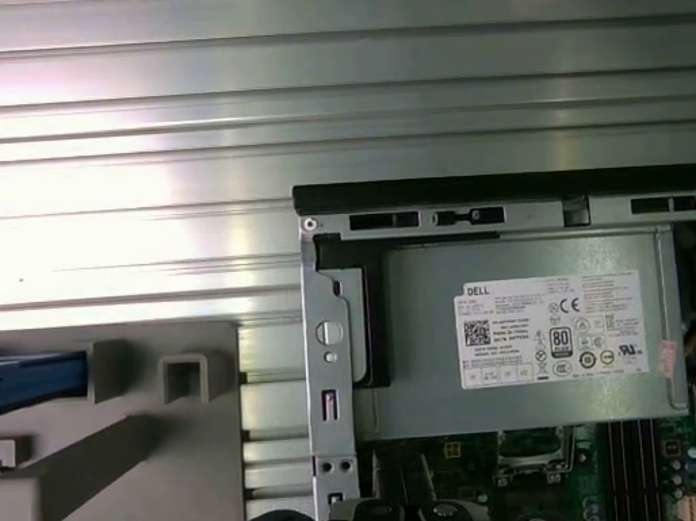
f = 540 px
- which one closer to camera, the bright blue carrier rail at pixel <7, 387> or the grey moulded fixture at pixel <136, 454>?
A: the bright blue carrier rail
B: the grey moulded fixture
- A
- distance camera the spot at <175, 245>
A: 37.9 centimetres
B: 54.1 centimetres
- A
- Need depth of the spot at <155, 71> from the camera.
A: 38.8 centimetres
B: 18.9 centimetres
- A
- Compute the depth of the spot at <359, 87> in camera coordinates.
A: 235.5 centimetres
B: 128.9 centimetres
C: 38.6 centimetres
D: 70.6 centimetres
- C
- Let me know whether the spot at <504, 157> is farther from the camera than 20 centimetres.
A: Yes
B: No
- A
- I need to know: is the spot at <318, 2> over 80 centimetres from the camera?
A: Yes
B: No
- B
